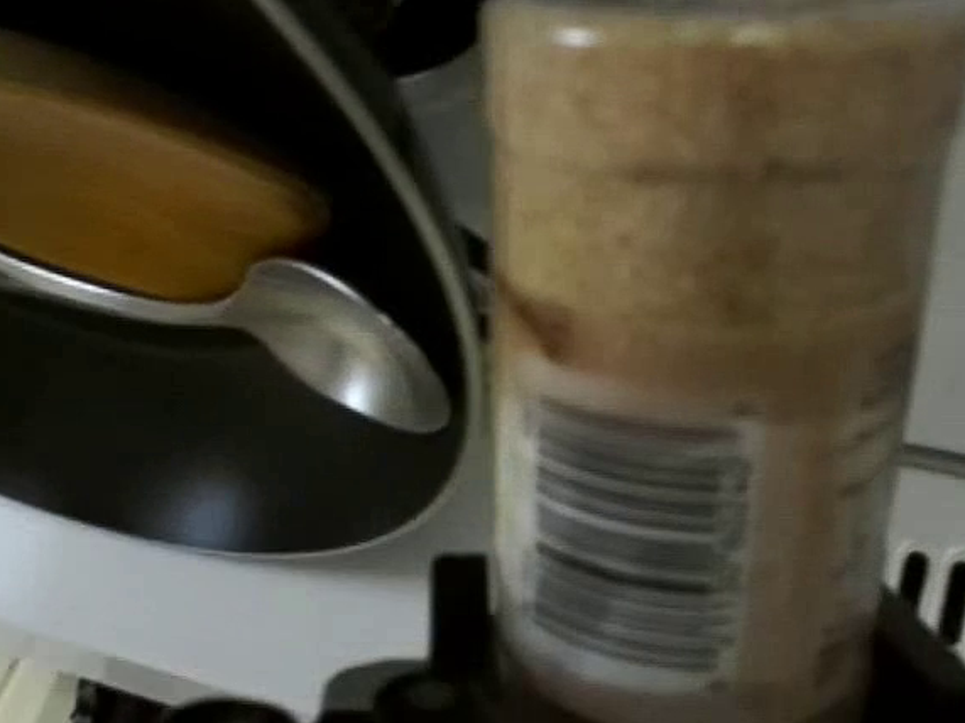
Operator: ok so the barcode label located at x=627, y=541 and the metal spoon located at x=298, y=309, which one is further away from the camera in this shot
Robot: metal spoon
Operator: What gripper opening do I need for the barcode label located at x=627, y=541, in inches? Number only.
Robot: 1.0
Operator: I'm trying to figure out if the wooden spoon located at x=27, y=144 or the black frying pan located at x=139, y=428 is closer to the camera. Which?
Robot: wooden spoon
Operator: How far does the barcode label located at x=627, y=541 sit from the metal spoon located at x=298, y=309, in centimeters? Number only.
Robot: 15.4
